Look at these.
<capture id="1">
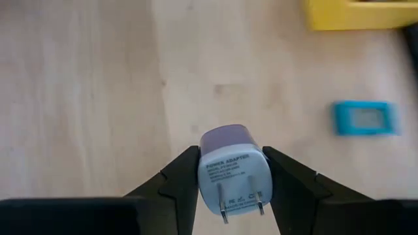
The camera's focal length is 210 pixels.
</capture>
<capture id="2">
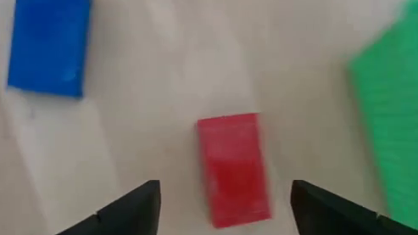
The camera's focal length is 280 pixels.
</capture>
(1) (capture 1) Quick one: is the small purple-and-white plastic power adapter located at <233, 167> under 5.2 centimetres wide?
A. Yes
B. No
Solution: A
